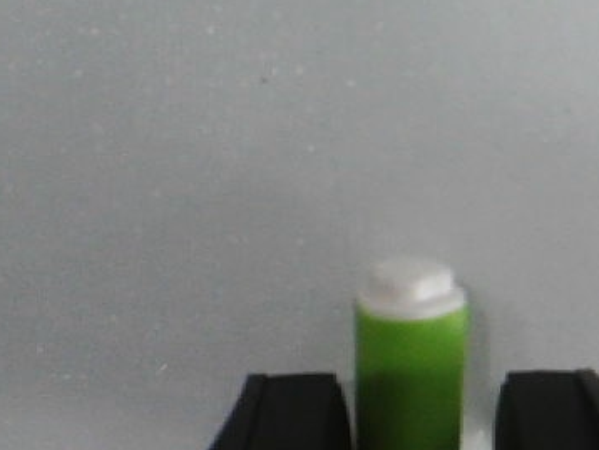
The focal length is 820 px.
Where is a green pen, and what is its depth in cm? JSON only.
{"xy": [412, 318], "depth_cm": 11.3}
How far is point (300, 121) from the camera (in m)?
0.117
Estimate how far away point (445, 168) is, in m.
0.119
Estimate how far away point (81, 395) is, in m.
0.125
